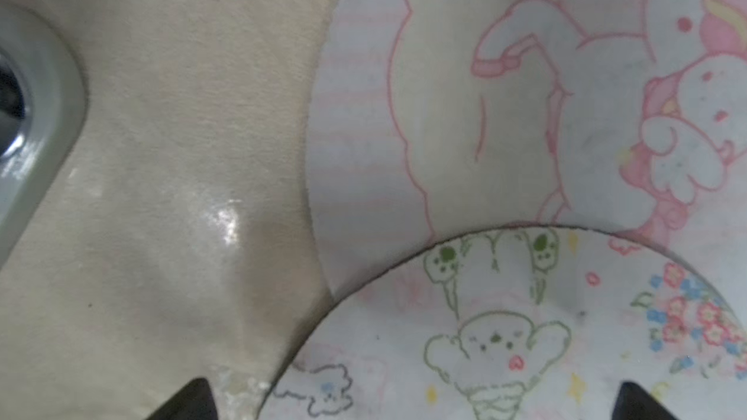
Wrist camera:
Query: Does the part of the pink unicorn coaster at (551, 48) fall inside the right half of the frame? Format: JSON
Result: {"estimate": "yes"}
Query: Dragging the pink unicorn coaster at (551, 48) to the left in the image: toward the centre or away from the centre? Format: JSON
Result: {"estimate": "toward the centre"}
